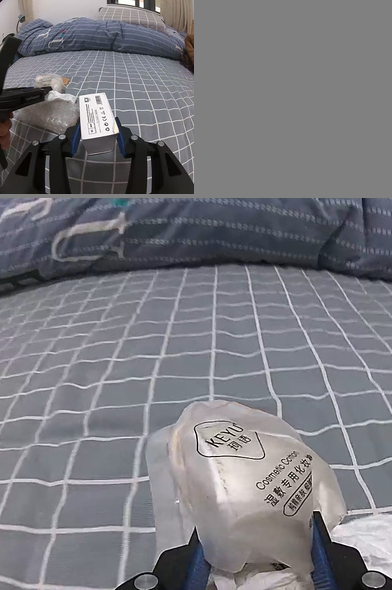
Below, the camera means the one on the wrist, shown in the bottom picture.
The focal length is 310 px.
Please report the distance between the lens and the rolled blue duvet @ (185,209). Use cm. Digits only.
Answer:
44
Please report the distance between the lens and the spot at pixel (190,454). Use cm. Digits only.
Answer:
11
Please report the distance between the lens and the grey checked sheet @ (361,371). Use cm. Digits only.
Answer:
27
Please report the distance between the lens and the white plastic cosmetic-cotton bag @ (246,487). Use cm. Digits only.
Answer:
10
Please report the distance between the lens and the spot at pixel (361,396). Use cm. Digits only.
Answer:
24
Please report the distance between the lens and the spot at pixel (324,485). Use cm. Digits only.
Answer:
11
